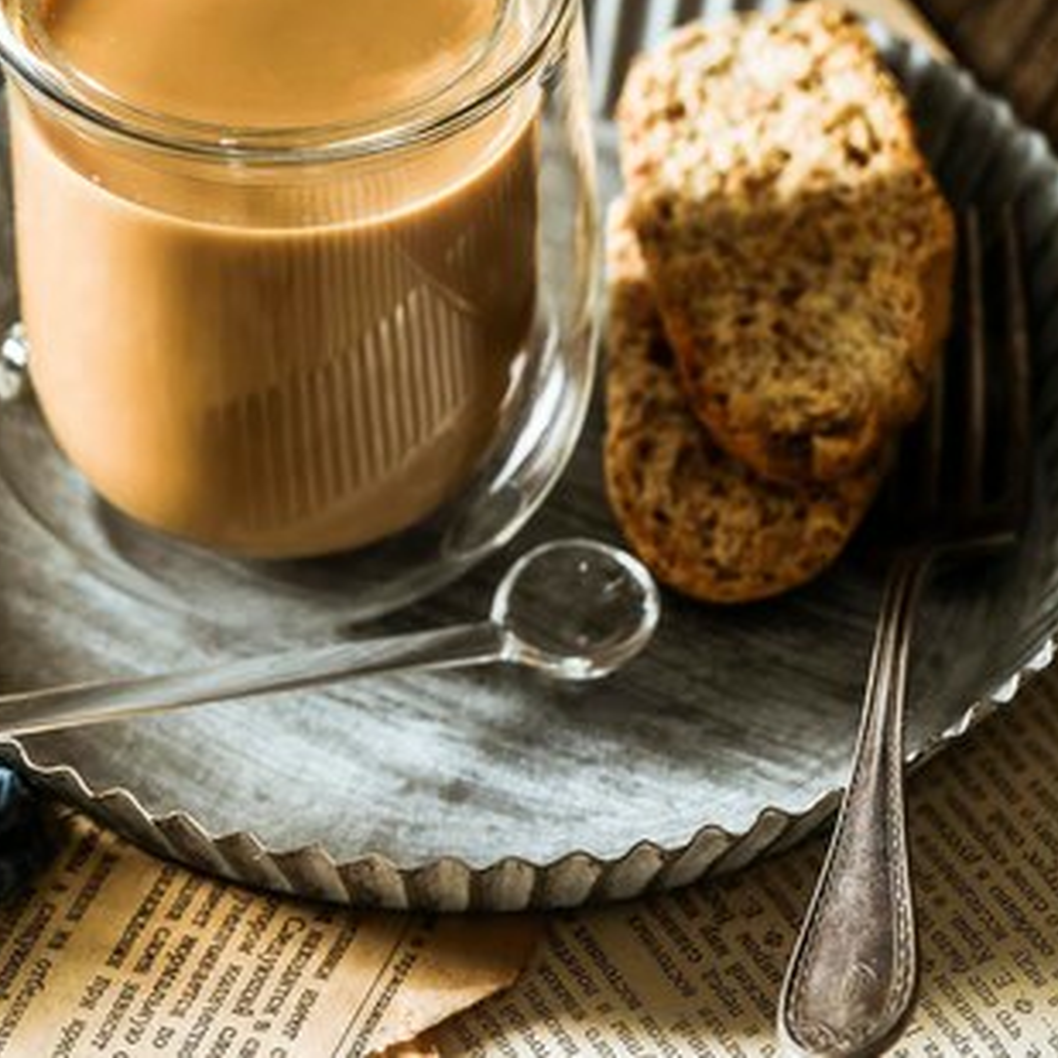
[request] Does the stack of cookie fit in 9 cm of space side to side? True or false?
[reply] True
